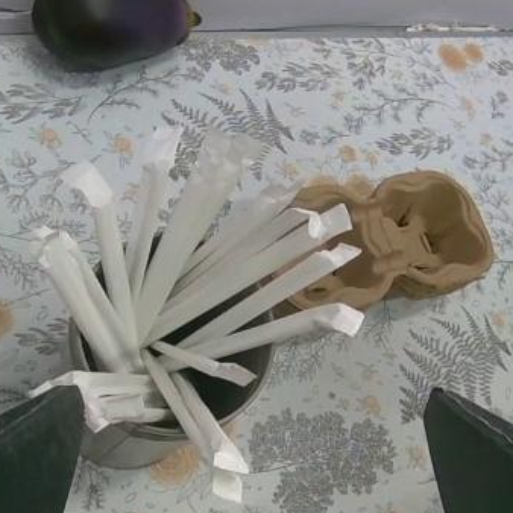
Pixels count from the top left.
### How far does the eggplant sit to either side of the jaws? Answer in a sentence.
The sideways correction needed to align the end effector with the eggplant is 124 millimetres to the left.

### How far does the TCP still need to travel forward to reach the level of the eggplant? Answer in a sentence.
The fingertips would come level with the eggplant after a forward move of 395 millimetres.

